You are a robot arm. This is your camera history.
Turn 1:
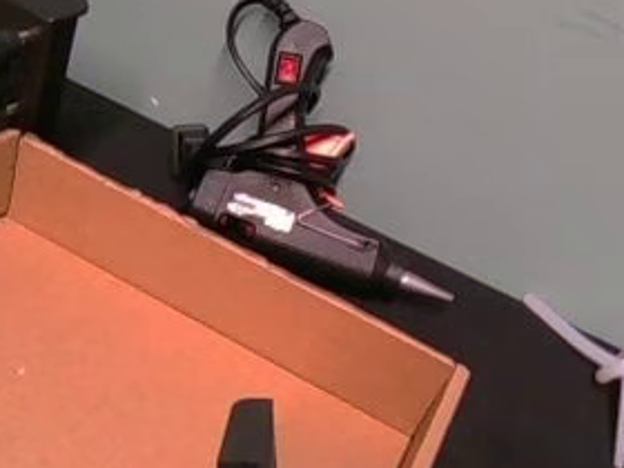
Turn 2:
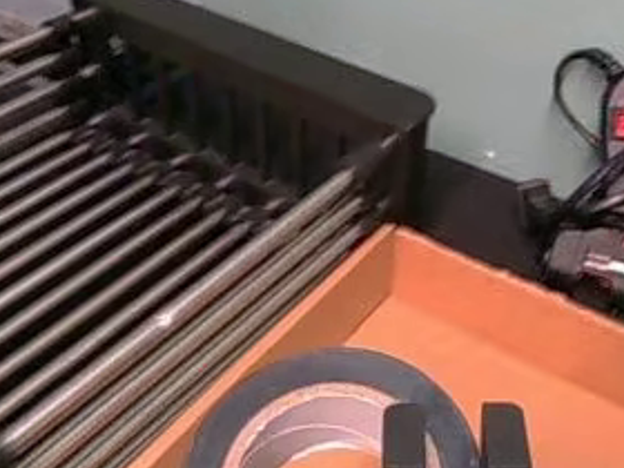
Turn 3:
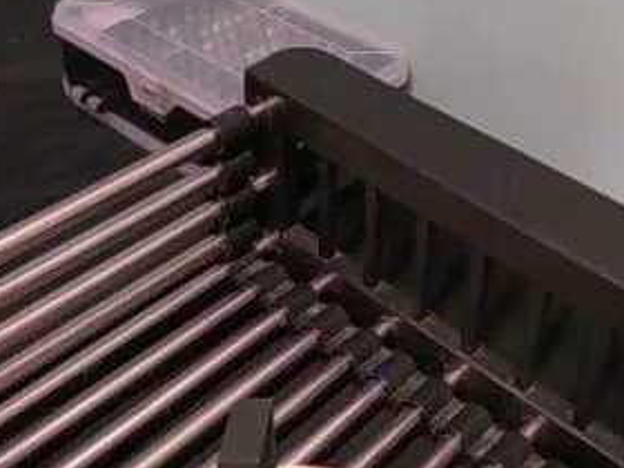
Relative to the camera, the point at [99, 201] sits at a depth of 28 centimetres.
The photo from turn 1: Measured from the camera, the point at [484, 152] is 41 centimetres away.
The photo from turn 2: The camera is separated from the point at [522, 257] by 43 centimetres.
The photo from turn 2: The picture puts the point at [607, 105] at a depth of 39 centimetres.
